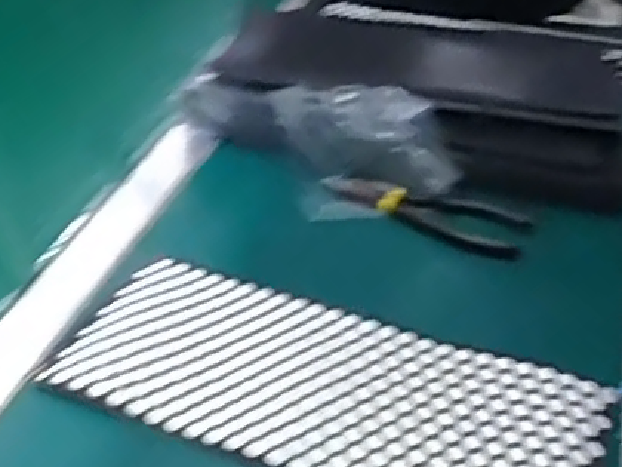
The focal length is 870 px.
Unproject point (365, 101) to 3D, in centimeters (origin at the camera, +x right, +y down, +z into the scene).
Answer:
(4.0, -9.7, 66.0)

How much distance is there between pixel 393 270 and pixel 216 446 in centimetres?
35.4

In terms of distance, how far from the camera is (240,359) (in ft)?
1.711

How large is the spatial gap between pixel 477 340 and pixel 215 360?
0.346 meters

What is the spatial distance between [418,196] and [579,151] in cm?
12.8

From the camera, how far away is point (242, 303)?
0.563m

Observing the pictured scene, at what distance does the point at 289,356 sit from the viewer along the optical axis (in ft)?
1.726

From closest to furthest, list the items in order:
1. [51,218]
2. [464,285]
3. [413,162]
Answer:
[413,162]
[464,285]
[51,218]

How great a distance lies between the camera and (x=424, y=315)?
0.801 metres

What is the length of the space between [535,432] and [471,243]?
0.593ft

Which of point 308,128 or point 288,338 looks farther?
point 308,128

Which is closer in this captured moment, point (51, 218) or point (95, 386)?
point (95, 386)

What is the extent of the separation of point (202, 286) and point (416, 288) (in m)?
0.274

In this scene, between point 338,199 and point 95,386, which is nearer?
point 95,386

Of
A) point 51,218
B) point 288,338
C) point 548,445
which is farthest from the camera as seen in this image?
point 51,218

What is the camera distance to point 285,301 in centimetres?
56.4

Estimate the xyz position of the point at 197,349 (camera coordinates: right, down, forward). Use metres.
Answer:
(-0.069, 0.071, 0.525)

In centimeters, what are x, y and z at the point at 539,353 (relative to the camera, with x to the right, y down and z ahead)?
(20.1, 10.6, 75.3)

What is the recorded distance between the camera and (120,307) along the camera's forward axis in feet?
1.824

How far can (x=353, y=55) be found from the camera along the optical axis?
2.584 feet

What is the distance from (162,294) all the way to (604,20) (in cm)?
63.5

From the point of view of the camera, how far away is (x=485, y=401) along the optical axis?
0.498 m

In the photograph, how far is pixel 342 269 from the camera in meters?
0.809
